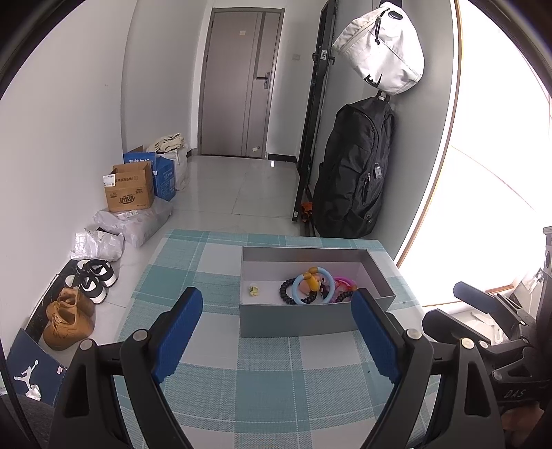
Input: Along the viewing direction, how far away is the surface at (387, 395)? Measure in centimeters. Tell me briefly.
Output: The z-distance from the camera to the surface at (387, 395) is 16.3 cm.
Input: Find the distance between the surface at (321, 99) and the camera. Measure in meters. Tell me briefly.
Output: Relative to the camera, the surface at (321, 99) sits at a depth of 1.219 m.
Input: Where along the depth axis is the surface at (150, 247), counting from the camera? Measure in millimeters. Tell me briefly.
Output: Seen from the camera, the surface at (150, 247) lies at a depth of 935 mm.
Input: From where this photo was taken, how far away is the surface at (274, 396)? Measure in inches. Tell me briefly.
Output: The distance from the camera to the surface at (274, 396) is 6.6 in.
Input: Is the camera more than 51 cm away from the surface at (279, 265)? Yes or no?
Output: No
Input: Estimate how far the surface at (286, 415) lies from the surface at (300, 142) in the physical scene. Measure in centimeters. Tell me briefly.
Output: The distance separating the surface at (300, 142) and the surface at (286, 415) is roughly 257.5 cm.
